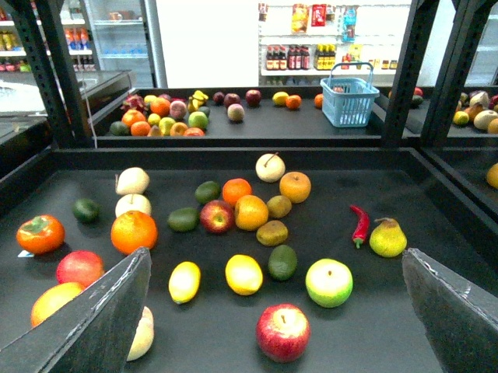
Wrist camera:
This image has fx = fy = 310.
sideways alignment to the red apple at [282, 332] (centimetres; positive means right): +4.0
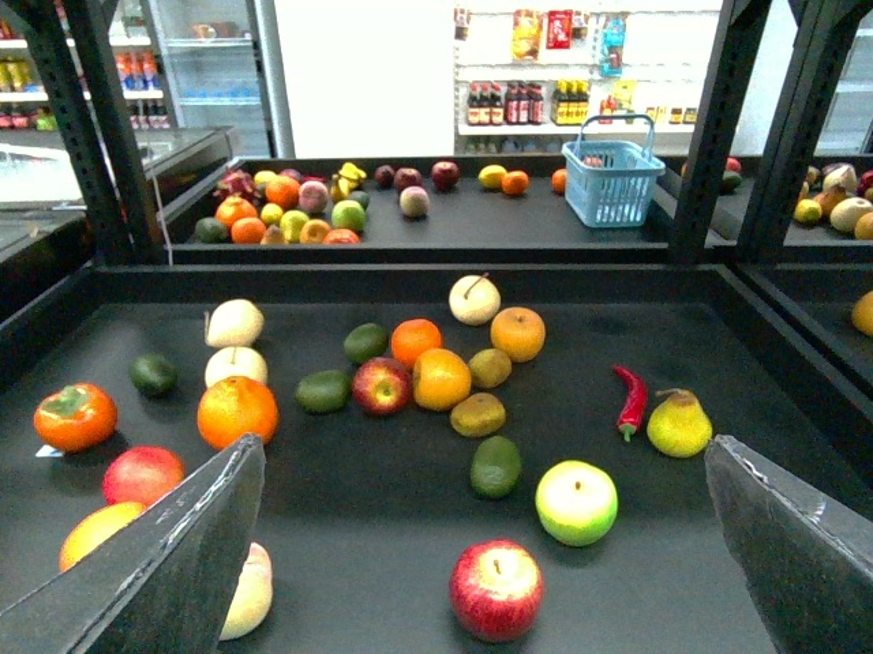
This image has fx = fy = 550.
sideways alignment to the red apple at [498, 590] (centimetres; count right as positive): +4.3
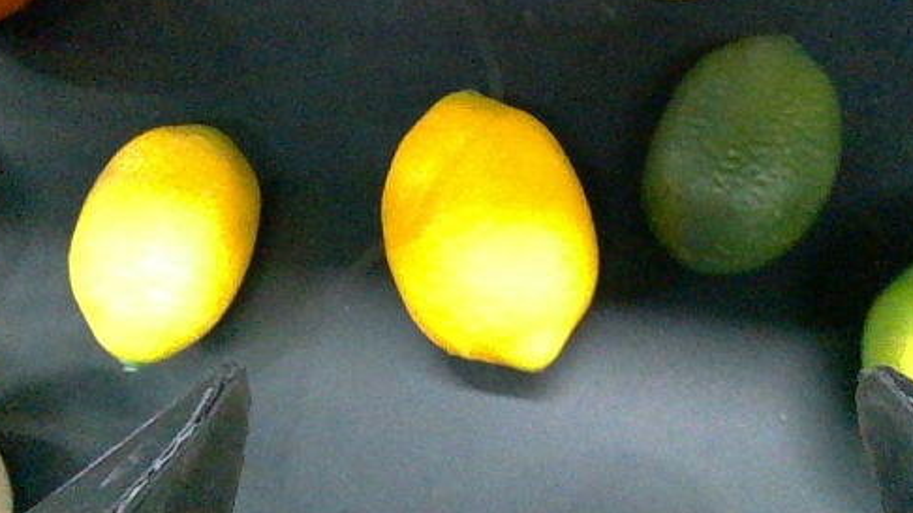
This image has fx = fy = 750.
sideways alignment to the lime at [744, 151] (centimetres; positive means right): +6.6
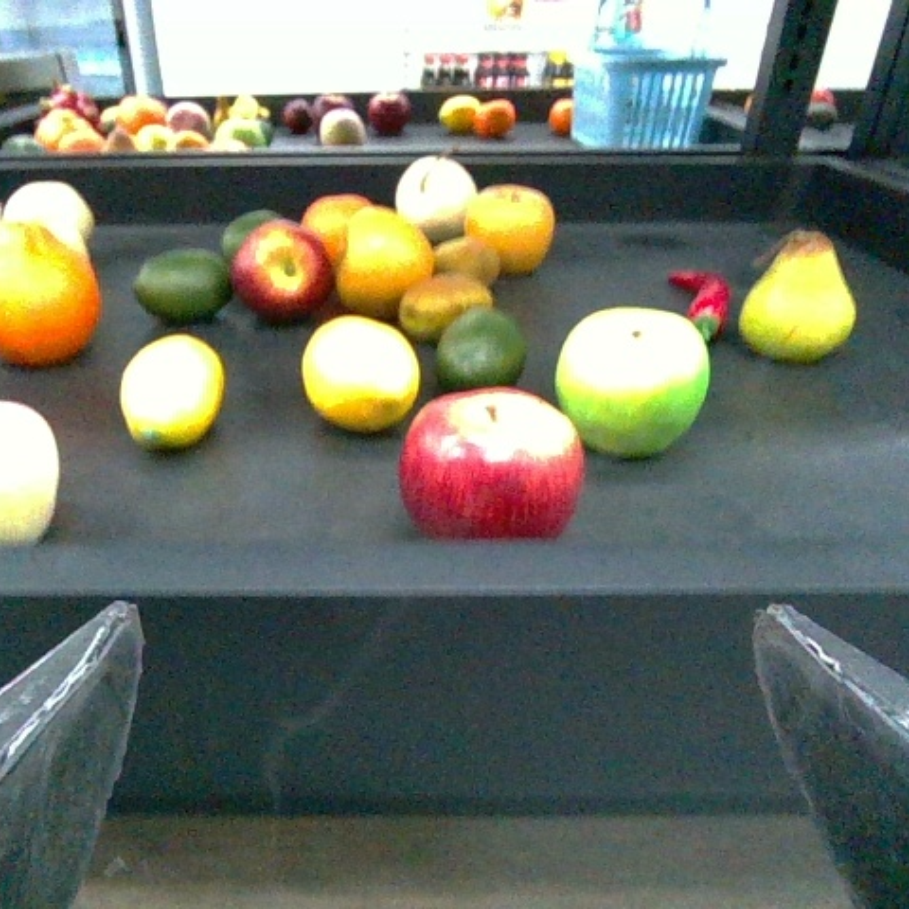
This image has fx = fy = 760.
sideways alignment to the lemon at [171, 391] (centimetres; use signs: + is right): -13.1
